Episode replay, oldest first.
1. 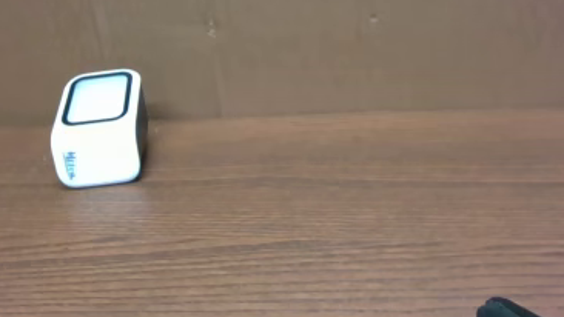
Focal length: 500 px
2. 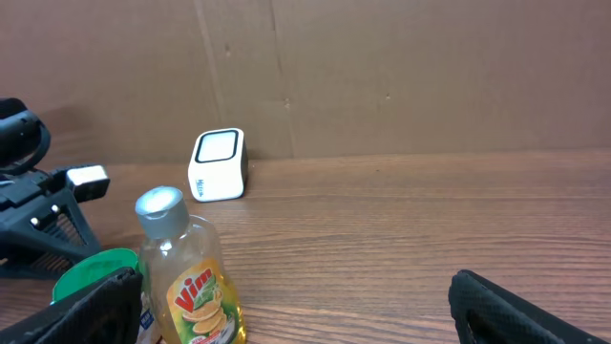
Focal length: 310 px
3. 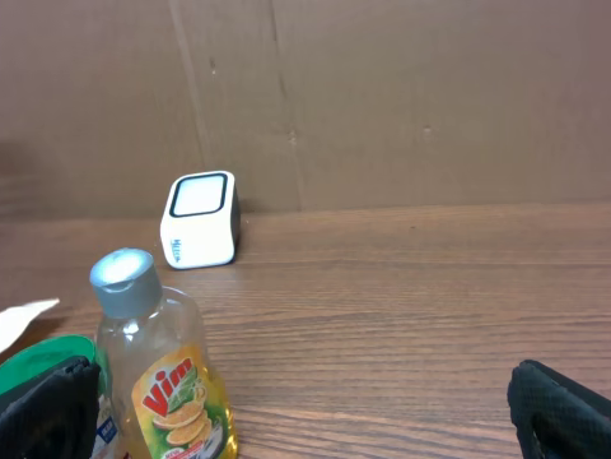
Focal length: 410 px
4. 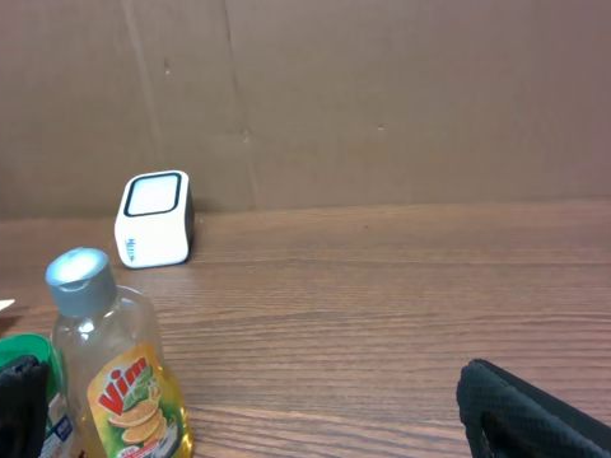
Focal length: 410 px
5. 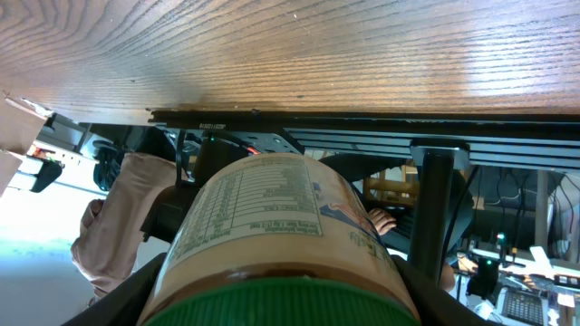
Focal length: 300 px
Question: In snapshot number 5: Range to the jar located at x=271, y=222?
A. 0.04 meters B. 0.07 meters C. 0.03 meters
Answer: B. 0.07 meters

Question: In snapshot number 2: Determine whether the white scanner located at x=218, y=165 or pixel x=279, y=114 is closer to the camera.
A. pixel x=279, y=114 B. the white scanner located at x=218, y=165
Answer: B. the white scanner located at x=218, y=165

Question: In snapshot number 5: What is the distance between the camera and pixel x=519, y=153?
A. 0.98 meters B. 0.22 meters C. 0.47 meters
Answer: B. 0.22 meters

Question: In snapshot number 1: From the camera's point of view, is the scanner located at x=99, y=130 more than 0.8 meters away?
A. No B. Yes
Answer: A. No

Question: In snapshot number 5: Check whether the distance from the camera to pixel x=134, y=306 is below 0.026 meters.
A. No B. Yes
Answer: A. No

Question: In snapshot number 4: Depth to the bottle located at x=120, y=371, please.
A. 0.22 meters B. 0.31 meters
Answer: A. 0.22 meters

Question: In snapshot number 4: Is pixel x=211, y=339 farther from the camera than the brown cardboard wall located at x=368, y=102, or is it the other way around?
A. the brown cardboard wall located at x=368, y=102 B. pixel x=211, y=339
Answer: A. the brown cardboard wall located at x=368, y=102

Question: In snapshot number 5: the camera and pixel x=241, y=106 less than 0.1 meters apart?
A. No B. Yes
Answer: A. No

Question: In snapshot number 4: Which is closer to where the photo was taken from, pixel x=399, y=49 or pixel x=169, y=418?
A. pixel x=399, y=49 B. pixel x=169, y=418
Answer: B. pixel x=169, y=418

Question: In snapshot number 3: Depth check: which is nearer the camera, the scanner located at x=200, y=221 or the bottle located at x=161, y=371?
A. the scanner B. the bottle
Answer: B. the bottle

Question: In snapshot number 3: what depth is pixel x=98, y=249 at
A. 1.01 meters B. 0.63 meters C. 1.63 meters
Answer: B. 0.63 meters

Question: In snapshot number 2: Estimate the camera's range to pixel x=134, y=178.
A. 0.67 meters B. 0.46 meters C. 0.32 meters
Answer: A. 0.67 meters

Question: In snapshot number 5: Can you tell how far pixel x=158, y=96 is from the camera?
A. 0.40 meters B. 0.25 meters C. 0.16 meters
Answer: A. 0.40 meters

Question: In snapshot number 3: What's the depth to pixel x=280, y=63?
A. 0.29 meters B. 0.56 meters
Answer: B. 0.56 meters

